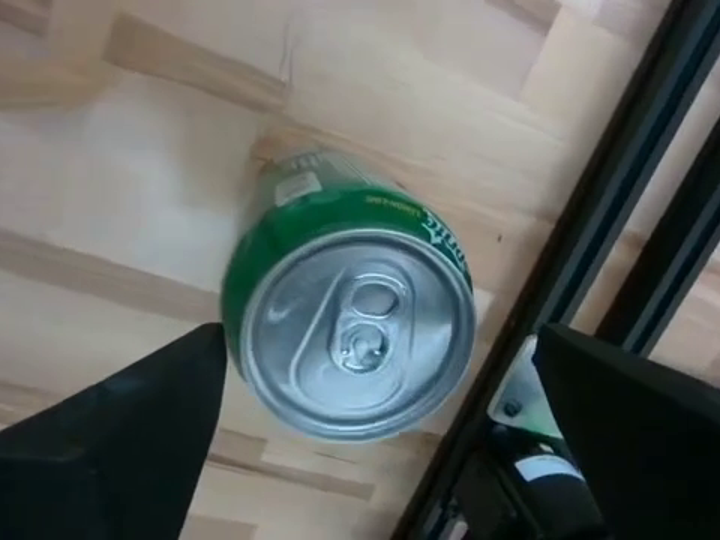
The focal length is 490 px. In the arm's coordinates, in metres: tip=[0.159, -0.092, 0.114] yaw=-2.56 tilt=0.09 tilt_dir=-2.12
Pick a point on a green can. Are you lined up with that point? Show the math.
Green can: at (348, 300)
Going straight down, the gripper lands at: (392, 337)
Offset right in the picture ≈ -0.010 m
Offset up in the picture ≈ 0.010 m
Picture right, in the arm's axes = (cos(yaw), sin(yaw)) = (cos(-2.56), sin(-2.56)) = (-0.836, -0.549)
Picture up, in the arm's axes = (-sin(yaw), cos(yaw)) = (0.549, -0.836)
Move = offset right × picture right + offset up × picture up = -0.010 × (-0.836, -0.549) + 0.010 × (0.549, -0.836) = (0.014, -0.003) m
Goal = tip + move = (0.159, -0.092) + (0.014, -0.003) = (0.173, -0.095) m
Length of the move = √(0.014² + (-0.003)²) = 0.014 m
Lined up (within 0.02 m)? 0.014 < 0.02, so yes
